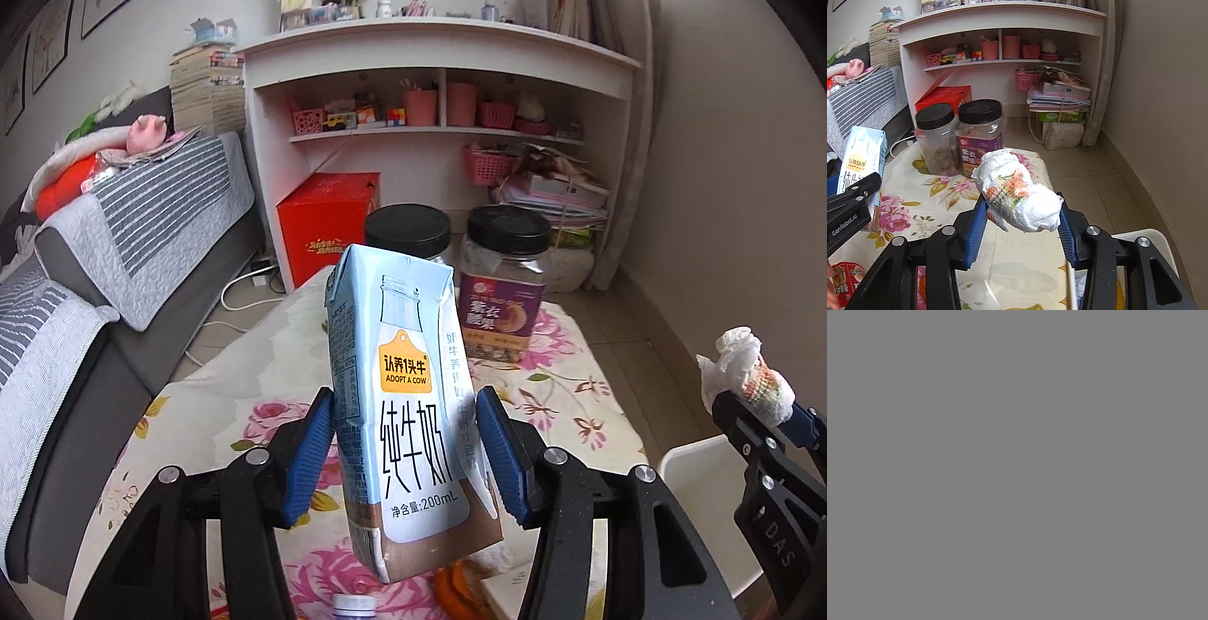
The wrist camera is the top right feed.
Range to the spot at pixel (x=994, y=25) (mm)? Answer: 591 millimeters
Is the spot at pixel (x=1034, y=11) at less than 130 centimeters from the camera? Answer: yes
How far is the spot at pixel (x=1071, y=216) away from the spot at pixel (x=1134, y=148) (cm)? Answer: 77.0 centimeters
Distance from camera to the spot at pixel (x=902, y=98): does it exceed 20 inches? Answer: yes
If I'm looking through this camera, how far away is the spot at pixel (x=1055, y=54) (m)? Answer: 0.857 meters
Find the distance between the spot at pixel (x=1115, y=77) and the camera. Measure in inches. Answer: 30.2 inches
